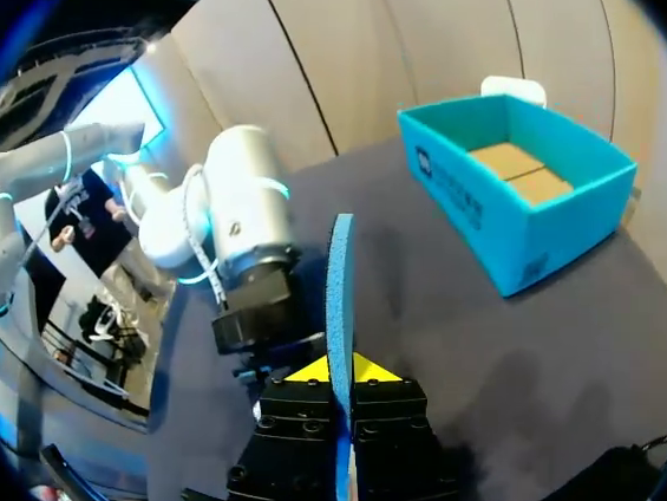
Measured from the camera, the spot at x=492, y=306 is 25.9 cm away.
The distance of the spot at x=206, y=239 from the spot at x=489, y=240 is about 34.9 cm.
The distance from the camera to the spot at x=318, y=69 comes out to 111.4 cm.
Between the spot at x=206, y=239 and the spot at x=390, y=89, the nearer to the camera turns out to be the spot at x=206, y=239.
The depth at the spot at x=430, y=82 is 126.1 cm.
